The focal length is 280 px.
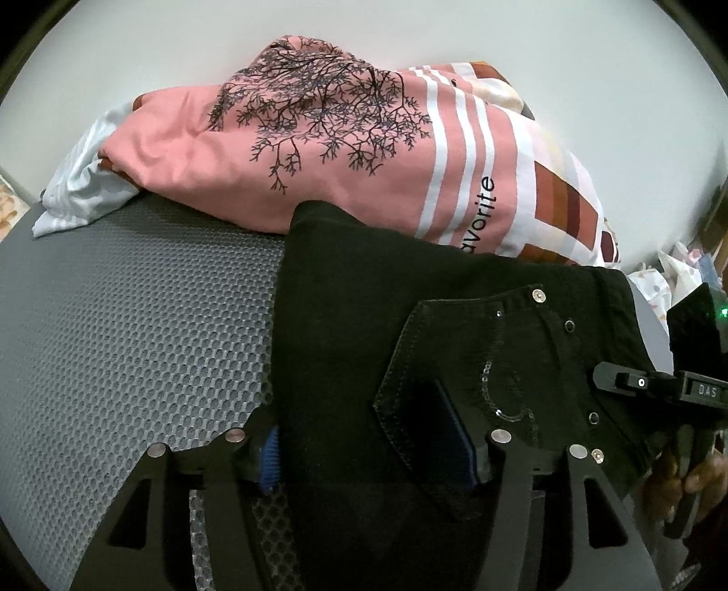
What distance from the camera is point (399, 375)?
11.5cm

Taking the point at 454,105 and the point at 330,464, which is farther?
the point at 454,105

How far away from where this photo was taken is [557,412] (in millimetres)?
119

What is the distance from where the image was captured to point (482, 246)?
0.20 metres

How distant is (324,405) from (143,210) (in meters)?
0.23

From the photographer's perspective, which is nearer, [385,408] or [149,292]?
[385,408]

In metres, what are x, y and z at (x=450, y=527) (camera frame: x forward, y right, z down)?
(0.079, 0.033, 0.085)

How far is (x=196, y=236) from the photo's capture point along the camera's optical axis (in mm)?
178

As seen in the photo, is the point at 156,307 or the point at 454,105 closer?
the point at 156,307

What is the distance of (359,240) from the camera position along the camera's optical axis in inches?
5.66

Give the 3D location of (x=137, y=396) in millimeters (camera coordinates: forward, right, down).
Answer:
(99, -111, 44)

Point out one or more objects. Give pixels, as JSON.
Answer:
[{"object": "white striped cloth", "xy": [78, 191]}, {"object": "grey mesh mat", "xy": [137, 341]}]

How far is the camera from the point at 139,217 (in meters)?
0.18

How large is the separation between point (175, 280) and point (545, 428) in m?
0.23

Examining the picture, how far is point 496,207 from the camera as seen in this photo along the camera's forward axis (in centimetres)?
18.2

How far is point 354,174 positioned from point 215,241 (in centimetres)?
10.9

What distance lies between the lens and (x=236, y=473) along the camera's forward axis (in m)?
0.06

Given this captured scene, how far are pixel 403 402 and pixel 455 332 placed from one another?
45 millimetres
